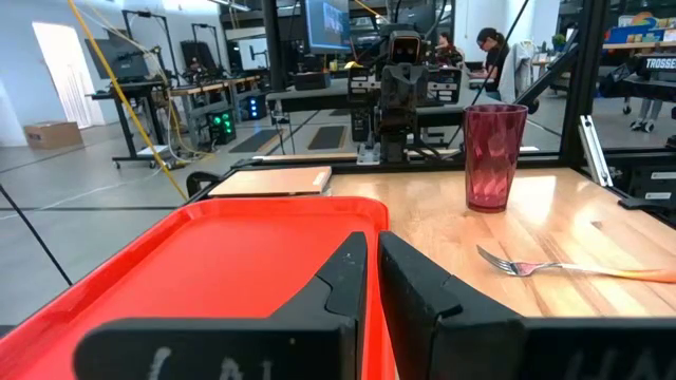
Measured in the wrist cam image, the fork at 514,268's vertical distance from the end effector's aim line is 17 cm down.
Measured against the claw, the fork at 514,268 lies right.
